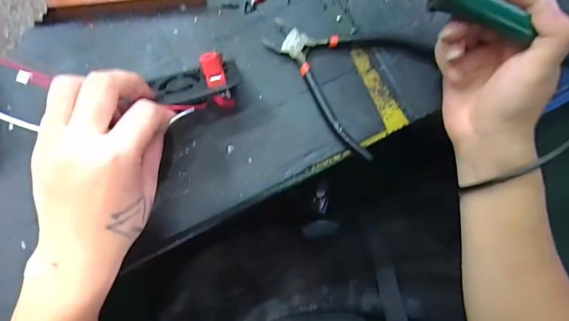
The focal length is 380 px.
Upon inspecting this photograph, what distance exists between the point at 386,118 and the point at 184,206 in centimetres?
20.1

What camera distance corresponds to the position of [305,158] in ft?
1.12

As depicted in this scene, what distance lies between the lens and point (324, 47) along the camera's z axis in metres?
0.35

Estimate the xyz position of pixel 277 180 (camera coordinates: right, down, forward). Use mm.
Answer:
(-6, 18, 341)

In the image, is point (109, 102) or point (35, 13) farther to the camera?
point (35, 13)

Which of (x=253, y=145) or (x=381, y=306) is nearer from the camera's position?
(x=253, y=145)

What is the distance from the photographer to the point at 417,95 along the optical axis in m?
0.35

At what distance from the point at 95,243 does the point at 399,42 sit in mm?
307

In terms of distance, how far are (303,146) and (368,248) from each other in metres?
0.20

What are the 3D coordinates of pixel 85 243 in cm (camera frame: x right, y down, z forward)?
(-13.0, 5.4, 24.6)

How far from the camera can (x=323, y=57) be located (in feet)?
1.15

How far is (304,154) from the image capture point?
0.34 meters

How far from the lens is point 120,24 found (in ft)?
1.16

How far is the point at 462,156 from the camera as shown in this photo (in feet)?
1.05

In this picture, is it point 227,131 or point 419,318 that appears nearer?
point 227,131

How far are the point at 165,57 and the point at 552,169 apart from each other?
1383 millimetres

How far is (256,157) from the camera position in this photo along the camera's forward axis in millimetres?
343

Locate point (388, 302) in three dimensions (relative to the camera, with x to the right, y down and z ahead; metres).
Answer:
(0.115, 0.156, 0.414)

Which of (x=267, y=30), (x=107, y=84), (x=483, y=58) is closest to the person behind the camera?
(x=107, y=84)

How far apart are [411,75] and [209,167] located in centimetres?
20.6

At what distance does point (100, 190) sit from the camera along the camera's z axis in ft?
0.78

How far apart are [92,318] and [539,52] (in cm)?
36.4

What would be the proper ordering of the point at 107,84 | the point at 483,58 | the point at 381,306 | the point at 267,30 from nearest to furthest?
the point at 107,84 < the point at 483,58 < the point at 267,30 < the point at 381,306
